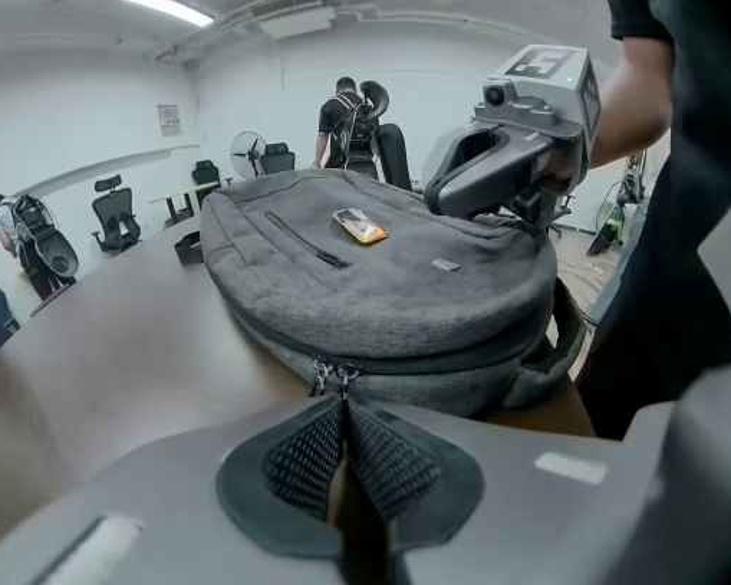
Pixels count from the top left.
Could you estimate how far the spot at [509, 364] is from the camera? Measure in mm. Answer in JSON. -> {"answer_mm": 124}
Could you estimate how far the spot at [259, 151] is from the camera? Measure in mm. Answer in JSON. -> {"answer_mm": 2663}
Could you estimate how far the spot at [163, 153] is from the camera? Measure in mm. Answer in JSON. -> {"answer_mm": 2066}
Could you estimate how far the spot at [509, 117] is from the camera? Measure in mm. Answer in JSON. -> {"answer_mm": 143}
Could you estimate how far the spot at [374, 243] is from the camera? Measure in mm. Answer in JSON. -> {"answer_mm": 247}
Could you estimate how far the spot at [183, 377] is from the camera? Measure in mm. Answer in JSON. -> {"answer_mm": 128}
